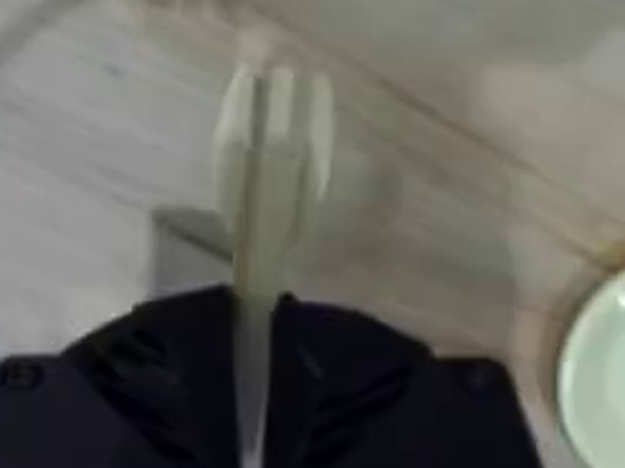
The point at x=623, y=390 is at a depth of 11.2 inches.
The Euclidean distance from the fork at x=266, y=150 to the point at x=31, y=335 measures 4.5 inches.
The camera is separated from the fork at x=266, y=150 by 7.7 inches.
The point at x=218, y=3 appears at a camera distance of 10.1 inches.
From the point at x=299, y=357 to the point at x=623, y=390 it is 6.0 inches.
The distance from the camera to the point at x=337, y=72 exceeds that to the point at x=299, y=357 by 3.7 inches.
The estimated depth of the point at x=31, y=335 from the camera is 10.7 inches.
